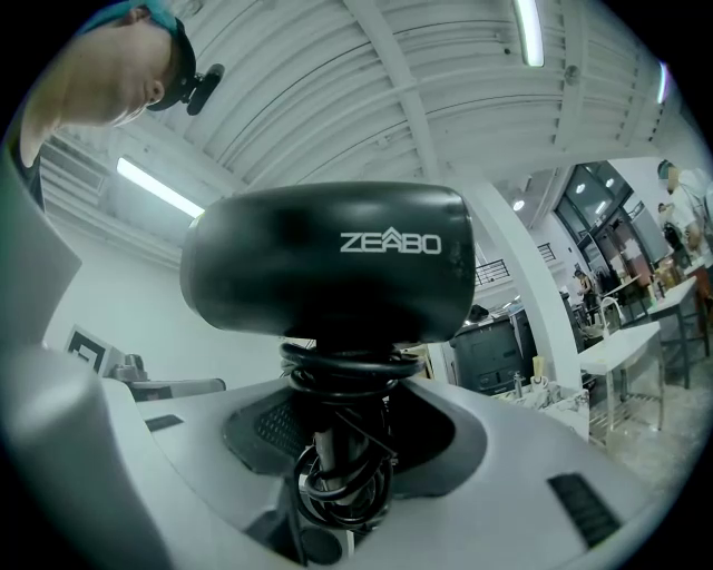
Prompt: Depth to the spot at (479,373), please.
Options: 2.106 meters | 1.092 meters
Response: 1.092 meters

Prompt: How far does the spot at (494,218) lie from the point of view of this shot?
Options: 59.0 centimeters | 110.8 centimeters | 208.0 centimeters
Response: 110.8 centimeters

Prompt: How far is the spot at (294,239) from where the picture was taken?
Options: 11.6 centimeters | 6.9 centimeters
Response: 6.9 centimeters

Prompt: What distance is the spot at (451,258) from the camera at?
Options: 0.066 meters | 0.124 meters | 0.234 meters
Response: 0.066 meters

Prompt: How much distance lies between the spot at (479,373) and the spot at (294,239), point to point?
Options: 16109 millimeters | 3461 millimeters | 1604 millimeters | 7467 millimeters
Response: 1604 millimeters

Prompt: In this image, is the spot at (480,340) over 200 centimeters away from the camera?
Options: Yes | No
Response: No

